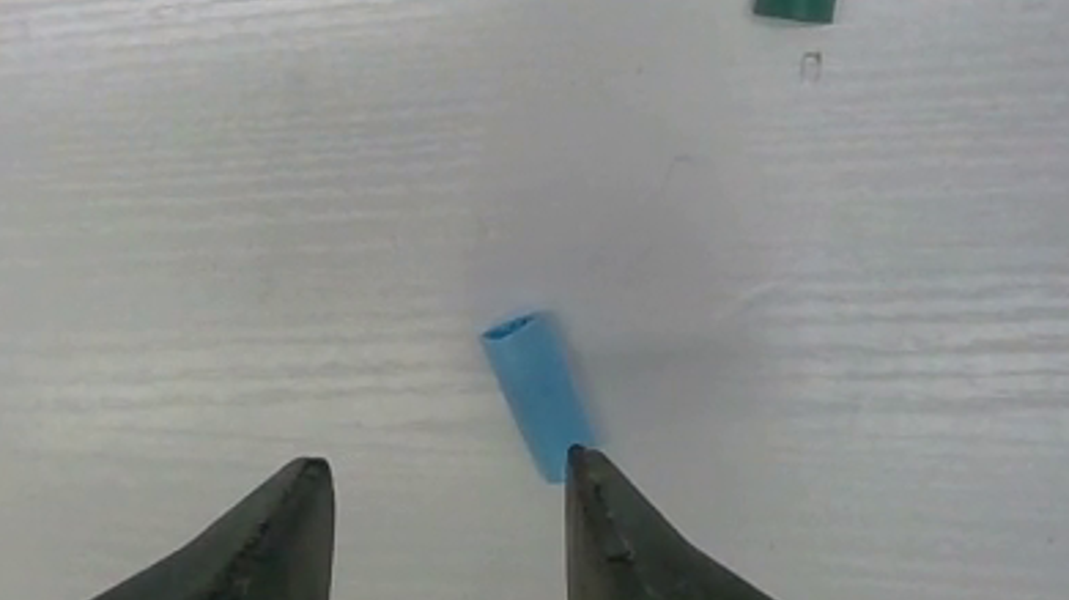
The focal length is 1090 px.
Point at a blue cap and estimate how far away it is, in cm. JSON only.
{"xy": [524, 346], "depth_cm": 20.1}
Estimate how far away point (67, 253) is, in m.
0.214
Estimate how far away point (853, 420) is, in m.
0.201
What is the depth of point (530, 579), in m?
0.220
